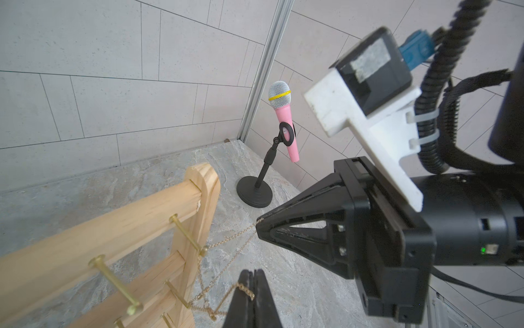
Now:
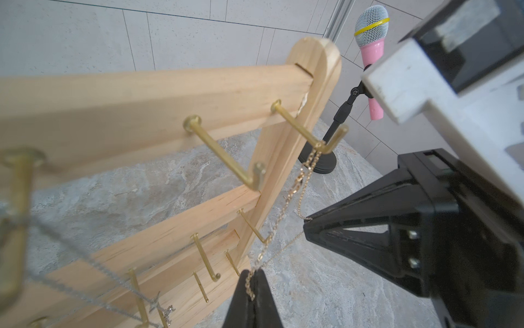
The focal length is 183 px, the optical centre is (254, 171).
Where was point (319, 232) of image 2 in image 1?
moved
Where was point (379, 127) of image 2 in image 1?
[304, 161]
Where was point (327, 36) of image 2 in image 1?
[255, 89]
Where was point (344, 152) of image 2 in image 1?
[279, 185]
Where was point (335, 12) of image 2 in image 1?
[258, 72]
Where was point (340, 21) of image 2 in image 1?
[264, 79]
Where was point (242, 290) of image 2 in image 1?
on the gripper
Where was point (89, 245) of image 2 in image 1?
out of view
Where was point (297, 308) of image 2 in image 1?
out of view
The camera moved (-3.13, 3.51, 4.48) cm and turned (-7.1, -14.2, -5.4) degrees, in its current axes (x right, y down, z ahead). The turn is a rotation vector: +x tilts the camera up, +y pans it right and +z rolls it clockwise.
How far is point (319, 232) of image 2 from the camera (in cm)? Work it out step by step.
Same point in image 1: it moved, so can't triangulate
Depth by eye ≈ 14.4 cm
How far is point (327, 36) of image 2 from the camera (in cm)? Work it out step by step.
Same point in image 1: (255, 89)
Lens distortion: small, but non-square pixels can throw off triangulation
Depth by eye ≈ 56.1 cm
